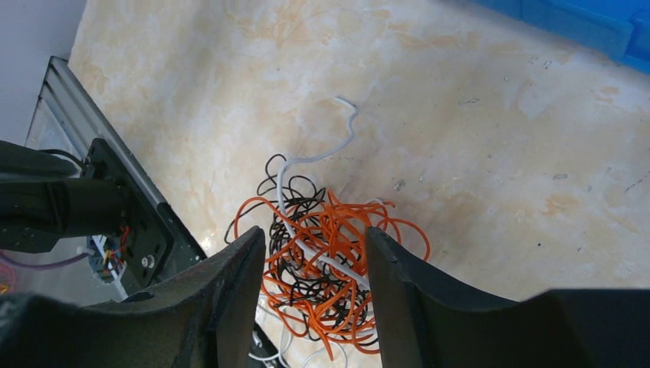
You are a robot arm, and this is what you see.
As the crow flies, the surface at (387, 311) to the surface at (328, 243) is 4.4 inches.
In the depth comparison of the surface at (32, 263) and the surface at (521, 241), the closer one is the surface at (521, 241).
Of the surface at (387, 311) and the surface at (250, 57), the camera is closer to the surface at (387, 311).
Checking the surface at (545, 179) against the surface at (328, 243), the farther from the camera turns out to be the surface at (328, 243).
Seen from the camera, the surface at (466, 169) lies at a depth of 7.6 inches.
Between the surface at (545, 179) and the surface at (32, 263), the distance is 26.9 inches.
